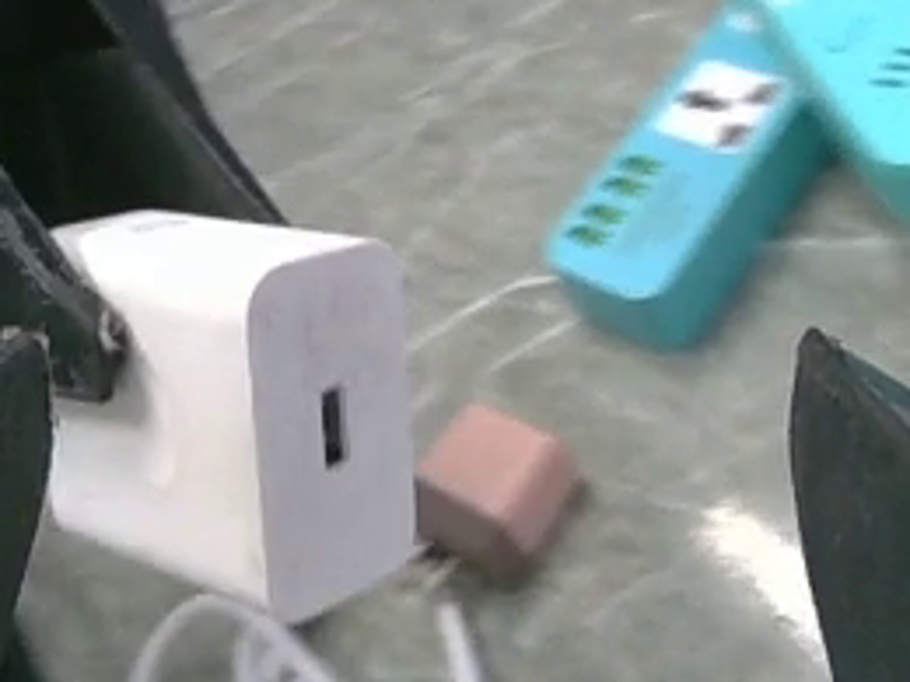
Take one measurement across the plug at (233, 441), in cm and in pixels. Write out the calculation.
Physical size ~ 5.5 cm
Edge pixels: (231, 595), (237, 221)
Size in the image = sqrt((237 - 231)**2 + (595 - 221)**2) = 374 px
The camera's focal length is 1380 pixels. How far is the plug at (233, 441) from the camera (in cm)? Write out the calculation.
Depth = focal length * physical size / size in the image = 1380 * 5.5 / 374 = 20.3 cm
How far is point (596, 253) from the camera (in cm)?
44.6
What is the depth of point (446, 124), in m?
0.575
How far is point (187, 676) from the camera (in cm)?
45.3
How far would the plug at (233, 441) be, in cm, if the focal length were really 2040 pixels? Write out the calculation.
Depth = focal length * physical size / size in the image = 2040 * 5.5 / 374 = 30.0 cm
